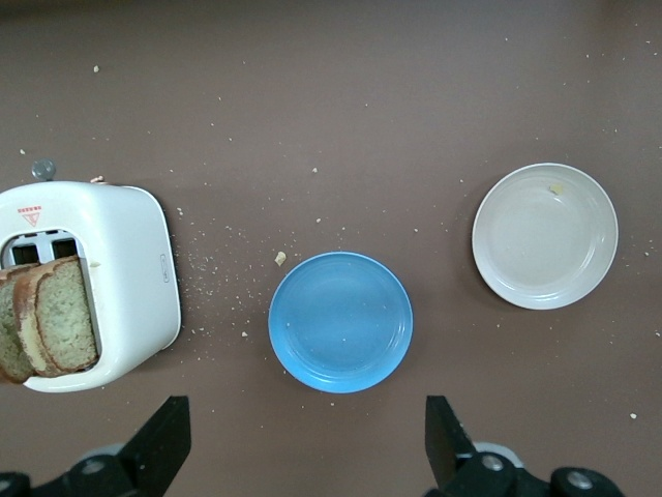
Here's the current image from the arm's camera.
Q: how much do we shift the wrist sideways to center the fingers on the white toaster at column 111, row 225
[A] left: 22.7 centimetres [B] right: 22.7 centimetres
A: [A]
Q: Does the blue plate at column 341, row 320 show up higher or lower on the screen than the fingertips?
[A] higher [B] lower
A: [A]
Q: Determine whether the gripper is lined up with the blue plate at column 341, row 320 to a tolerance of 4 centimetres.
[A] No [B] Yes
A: [A]
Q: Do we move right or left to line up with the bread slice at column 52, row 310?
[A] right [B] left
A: [B]
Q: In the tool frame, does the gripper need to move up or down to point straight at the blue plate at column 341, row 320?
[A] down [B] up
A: [A]
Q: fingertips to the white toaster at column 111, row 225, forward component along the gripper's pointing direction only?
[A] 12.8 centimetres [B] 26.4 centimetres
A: [B]
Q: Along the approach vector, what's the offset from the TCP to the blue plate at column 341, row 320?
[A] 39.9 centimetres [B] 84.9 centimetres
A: [A]
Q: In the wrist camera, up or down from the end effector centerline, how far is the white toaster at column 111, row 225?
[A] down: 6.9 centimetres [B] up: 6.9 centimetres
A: [B]
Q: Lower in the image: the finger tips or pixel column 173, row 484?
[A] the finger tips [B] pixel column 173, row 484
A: [B]
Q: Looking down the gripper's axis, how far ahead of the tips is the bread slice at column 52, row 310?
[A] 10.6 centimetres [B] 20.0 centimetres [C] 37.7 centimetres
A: [B]
